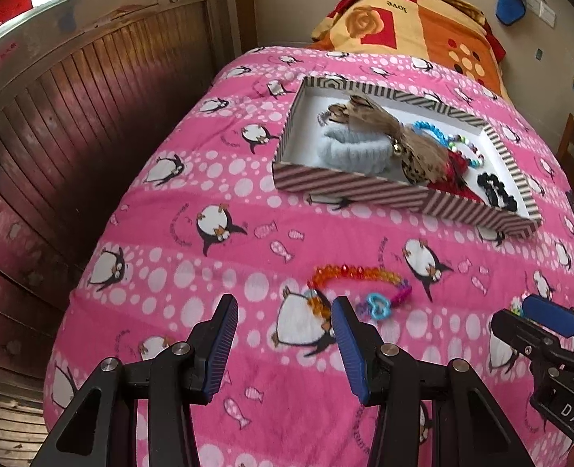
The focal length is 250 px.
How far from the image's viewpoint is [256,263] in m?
0.203

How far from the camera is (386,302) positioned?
0.573 feet

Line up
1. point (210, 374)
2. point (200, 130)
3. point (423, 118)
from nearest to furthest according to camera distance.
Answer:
point (210, 374)
point (200, 130)
point (423, 118)

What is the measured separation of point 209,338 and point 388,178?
242mm

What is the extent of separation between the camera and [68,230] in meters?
0.266

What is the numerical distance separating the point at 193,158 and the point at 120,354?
0.735 ft

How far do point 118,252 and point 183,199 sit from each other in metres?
0.088

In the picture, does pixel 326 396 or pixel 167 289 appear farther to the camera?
pixel 167 289

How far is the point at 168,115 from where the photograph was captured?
47.6 centimetres

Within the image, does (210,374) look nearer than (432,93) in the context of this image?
Yes

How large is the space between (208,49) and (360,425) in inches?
31.22

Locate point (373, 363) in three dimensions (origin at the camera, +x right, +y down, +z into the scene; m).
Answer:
(0.030, 0.043, 0.073)

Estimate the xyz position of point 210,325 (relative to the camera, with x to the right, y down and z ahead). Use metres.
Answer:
(-0.030, 0.036, 0.090)

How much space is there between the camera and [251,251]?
0.686ft

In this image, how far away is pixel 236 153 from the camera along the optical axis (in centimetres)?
27.8

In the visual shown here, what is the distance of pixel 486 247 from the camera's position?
207 mm

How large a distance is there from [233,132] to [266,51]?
0.330 m

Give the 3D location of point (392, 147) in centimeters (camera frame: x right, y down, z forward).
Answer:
(10.3, -8.5, 22.0)

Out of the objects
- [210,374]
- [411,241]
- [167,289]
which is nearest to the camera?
[210,374]

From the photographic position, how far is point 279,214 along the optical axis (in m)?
0.232

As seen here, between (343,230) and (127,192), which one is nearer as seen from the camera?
(343,230)

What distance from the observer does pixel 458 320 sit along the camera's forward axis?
0.168m

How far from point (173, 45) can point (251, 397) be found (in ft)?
2.046
